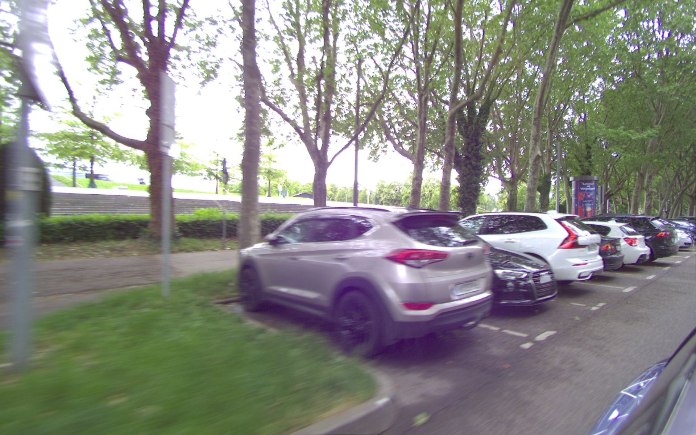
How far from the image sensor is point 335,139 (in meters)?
25.6

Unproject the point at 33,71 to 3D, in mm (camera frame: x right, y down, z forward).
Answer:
(-2473, -1088, 2876)

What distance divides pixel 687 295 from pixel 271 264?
7851mm

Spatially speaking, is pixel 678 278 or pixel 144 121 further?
pixel 144 121

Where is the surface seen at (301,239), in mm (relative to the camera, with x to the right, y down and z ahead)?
(-601, 367, 5171)

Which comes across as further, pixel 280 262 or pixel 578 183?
pixel 578 183

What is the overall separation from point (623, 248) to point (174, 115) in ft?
34.7

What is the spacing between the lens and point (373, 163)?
32.3 metres

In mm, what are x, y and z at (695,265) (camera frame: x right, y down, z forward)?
(10824, 1551, 11059)

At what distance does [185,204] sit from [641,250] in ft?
78.0

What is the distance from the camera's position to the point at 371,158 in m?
33.1

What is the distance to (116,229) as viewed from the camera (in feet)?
44.2

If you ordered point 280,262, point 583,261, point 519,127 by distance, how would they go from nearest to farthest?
point 280,262 → point 583,261 → point 519,127

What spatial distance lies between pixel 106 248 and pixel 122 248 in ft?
1.35

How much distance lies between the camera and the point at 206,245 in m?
13.0

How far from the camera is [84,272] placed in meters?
8.35

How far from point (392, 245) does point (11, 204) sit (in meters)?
13.4

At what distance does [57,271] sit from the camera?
27.5ft

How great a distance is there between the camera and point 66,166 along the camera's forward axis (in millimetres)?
37085

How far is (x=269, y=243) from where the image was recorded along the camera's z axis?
5.62m

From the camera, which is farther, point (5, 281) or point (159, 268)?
point (159, 268)

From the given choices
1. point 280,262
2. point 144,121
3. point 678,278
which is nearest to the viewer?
point 280,262

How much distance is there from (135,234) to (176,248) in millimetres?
2447
